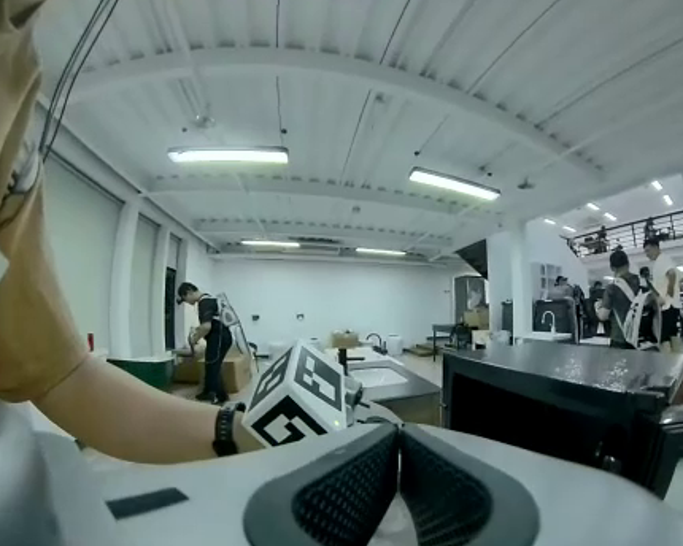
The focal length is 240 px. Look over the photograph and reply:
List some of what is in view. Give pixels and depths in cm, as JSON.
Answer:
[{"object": "fridge", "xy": [580, 396], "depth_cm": 15.7}]

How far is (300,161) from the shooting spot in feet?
9.602

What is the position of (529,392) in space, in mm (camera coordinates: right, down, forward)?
(240, 155, 226)

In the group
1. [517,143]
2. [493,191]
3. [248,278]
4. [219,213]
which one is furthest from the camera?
[248,278]

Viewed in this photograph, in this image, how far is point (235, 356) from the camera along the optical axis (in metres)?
3.775

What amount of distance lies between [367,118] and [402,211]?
7.053ft

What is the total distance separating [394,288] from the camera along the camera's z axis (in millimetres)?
5220

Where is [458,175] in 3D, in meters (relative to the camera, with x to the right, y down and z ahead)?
(1.471, -1.336, 2.842)

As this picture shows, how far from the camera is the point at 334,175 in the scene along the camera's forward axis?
3.217 m

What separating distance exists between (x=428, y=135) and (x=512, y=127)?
33.34 inches

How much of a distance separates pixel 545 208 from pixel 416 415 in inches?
145.03

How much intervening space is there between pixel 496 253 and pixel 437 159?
236.4 cm

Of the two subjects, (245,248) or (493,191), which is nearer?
(493,191)

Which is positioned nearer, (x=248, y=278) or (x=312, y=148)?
(x=312, y=148)

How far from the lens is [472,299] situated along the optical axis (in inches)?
175.92

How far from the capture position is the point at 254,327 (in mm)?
5452

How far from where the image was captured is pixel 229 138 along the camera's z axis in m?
2.475

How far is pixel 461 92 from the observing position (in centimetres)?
159.4
